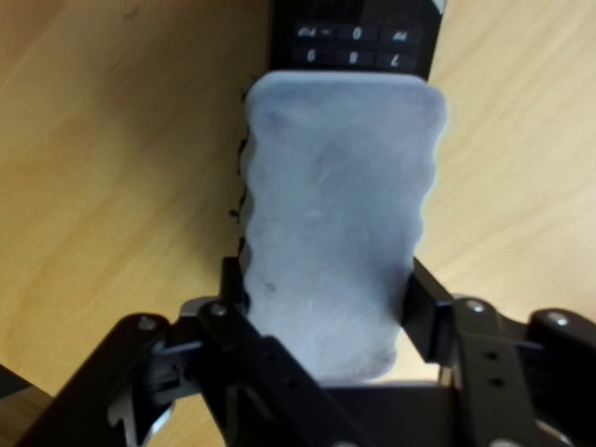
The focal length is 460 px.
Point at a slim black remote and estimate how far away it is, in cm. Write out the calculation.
Position in the image: (357, 43)
Opposite edges: (269, 30), (436, 40)
Size in the image = √((436 - 269)² + (40 - 30)²) = 167 px
Actual size ≈ 5.1 cm
Depth = focal length · actual size / size in the image = 460 · 5.1 / 167 = 14.0 cm
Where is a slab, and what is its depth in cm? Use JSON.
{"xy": [336, 218], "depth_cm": 13.9}
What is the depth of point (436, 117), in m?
0.132
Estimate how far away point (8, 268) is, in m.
0.210
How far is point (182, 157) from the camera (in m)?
0.188
